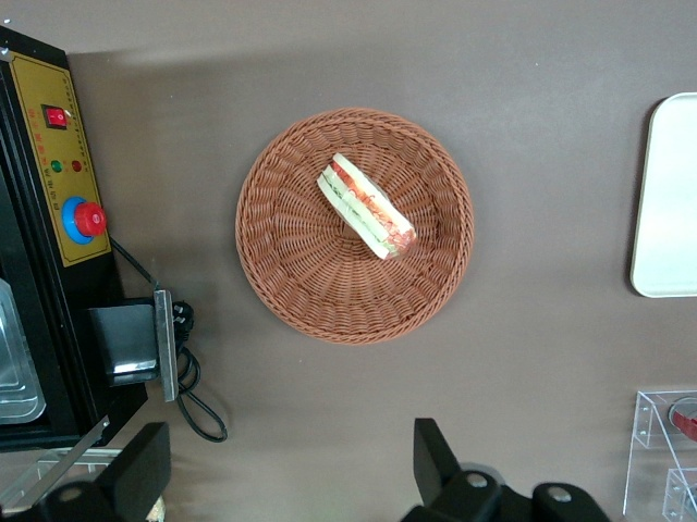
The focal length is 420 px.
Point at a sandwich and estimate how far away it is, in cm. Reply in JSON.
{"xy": [367, 206], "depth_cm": 46.8}
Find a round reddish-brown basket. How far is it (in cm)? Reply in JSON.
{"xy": [284, 262], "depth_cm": 56.9}
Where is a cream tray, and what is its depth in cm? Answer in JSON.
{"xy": [667, 196], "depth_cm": 55.1}
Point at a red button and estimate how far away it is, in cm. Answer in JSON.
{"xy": [90, 220], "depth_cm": 50.9}
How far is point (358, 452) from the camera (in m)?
0.655
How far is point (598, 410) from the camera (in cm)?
63.0
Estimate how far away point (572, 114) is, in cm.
53.2
